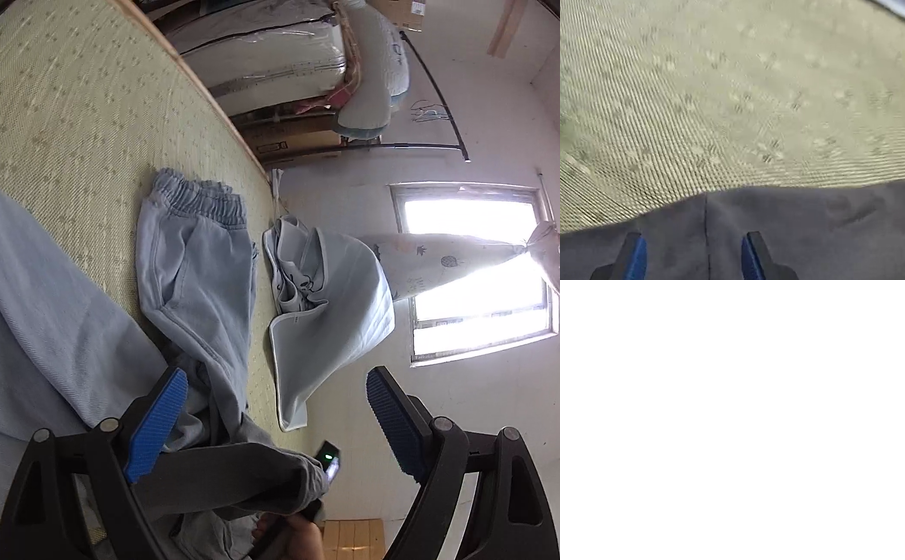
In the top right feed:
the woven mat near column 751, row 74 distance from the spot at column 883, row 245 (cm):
14
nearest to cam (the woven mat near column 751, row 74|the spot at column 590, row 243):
spot at column 590, row 243
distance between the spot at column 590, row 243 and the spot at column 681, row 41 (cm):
16
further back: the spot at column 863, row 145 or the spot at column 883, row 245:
spot at column 863, row 145
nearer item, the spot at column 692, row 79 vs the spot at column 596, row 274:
spot at column 596, row 274
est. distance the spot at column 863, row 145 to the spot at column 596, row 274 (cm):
18
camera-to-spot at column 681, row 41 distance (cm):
23
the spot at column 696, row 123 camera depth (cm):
19
